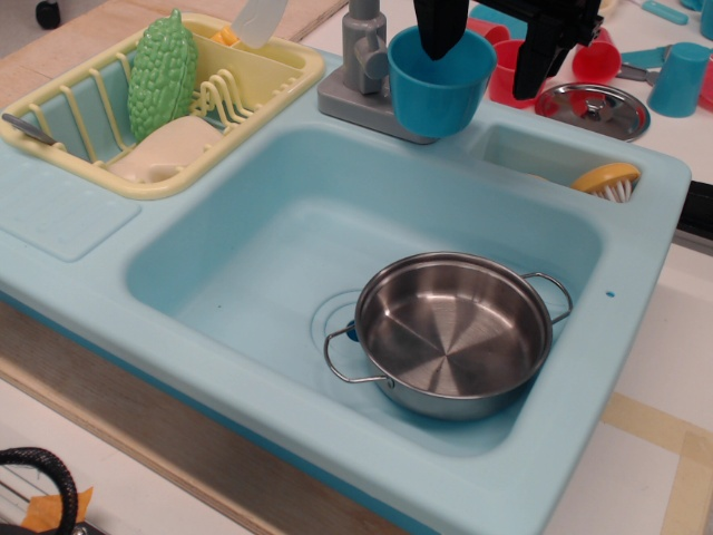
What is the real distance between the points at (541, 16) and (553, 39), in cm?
1.1
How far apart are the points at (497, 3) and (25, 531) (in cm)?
30.1
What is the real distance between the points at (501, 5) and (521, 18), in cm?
1.1
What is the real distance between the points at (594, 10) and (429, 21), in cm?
8.3
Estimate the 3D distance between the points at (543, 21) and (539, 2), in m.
0.015
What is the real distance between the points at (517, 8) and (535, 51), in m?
0.022
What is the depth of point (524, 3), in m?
0.306
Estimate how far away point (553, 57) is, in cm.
30.6
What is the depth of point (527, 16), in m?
0.309
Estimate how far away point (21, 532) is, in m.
0.259
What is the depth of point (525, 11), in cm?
30.8
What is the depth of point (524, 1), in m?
0.305
